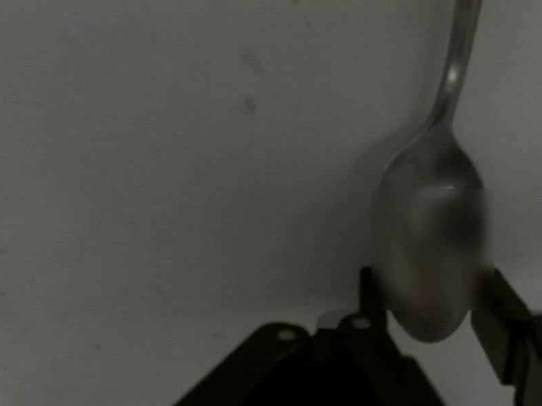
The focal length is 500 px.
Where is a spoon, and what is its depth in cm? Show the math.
Position in the image: (436, 160)
Endpoints: (383, 173), (477, 170)
Span in the image = sqrt((477 - 383)**2 + (173 - 170)**2) = 94 px
Actual span ~ 2.9 cm
Distance from the camera = focal length * actual span / span in the image = 500 * 2.9 / 94 = 15.4 cm
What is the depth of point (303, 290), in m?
0.172
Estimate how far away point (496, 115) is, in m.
0.162
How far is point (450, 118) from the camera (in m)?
0.157
